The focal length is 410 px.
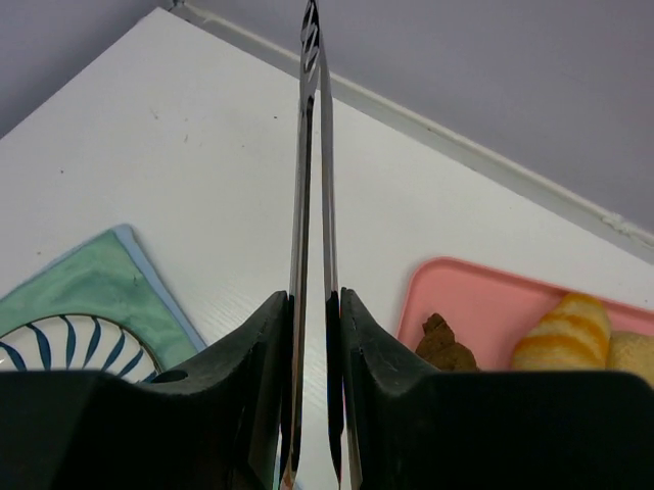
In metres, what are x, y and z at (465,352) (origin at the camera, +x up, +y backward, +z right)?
(-0.079, -0.304, 0.103)

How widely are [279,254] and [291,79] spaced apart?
22.1 cm

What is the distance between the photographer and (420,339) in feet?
1.120

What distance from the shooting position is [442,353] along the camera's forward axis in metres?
0.302

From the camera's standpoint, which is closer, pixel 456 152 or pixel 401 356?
pixel 401 356

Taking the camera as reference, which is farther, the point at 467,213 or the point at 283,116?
the point at 283,116

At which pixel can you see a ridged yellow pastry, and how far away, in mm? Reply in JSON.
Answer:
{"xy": [562, 332], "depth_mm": 296}

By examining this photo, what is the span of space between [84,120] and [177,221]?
184 millimetres

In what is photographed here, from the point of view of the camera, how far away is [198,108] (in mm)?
455

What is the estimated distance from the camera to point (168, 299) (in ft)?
1.178

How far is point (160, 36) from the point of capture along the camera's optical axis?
506 mm

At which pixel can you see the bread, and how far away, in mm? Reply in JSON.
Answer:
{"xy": [632, 359], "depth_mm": 293}

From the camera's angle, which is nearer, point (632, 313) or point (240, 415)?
point (240, 415)

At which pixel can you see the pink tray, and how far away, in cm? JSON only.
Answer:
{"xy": [460, 291], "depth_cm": 35.7}

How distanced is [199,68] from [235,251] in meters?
0.248

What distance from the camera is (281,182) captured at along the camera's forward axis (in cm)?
41.2

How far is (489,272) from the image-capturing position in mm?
356

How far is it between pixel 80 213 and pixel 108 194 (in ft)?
0.110

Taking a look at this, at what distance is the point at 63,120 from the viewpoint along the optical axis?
0.457m

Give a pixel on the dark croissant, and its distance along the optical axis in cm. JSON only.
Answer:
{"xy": [442, 342], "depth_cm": 31.0}

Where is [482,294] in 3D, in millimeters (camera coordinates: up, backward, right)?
(-41, -355, 135)
